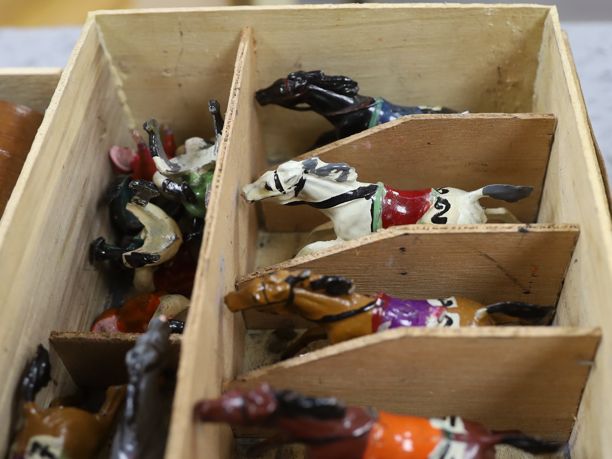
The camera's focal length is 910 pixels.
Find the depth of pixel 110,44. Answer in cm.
Looks like 27.8 cm.
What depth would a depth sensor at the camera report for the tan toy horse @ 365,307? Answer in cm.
Estimated at 22.9 cm.
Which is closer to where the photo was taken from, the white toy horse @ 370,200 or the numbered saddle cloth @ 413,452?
Going with the numbered saddle cloth.
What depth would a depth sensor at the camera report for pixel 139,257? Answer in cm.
Depth: 25.9 cm.
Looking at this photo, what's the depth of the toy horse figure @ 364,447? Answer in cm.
The toy horse figure @ 364,447 sits about 20.7 cm away.
